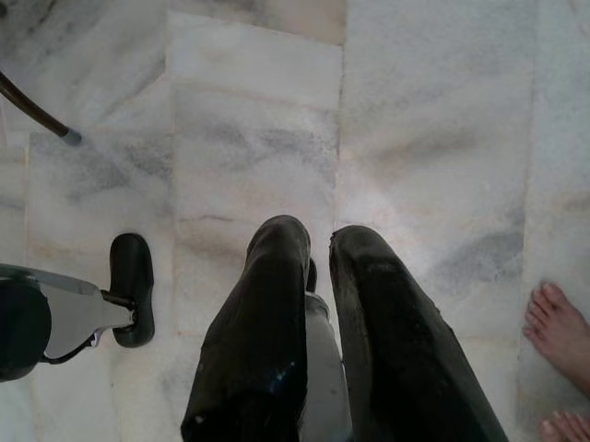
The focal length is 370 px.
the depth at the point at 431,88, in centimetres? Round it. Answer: About 64cm
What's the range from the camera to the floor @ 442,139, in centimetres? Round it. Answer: About 64cm
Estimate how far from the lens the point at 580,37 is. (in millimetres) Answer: About 632mm
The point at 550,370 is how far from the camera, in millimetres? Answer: About 641mm
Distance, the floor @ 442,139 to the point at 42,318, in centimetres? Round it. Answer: About 62cm
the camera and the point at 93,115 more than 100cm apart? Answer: No
